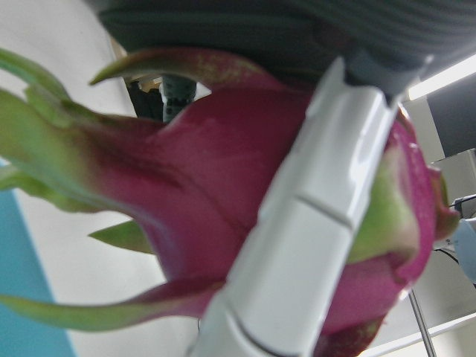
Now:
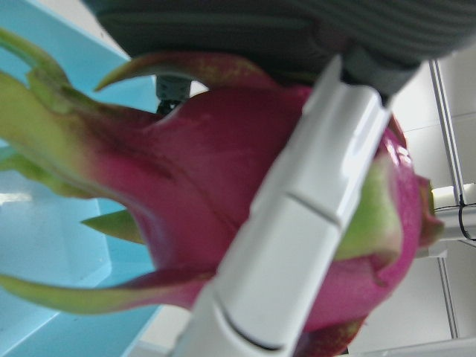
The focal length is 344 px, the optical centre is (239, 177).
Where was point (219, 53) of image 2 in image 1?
moved
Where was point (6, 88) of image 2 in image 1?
moved
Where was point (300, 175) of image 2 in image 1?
moved
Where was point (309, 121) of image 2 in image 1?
moved
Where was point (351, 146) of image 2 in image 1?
moved
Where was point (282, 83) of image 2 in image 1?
moved
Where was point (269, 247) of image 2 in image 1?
moved
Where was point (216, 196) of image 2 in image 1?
moved
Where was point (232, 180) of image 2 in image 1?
moved
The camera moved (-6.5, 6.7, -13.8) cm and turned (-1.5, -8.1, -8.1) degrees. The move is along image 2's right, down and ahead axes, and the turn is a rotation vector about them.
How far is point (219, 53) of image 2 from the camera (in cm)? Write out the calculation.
Match in image 1: it moved, so can't triangulate
Depth: about 9.6 cm
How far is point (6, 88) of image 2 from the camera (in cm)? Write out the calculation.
Match in image 1: it moved, so can't triangulate
Depth: about 9.5 cm
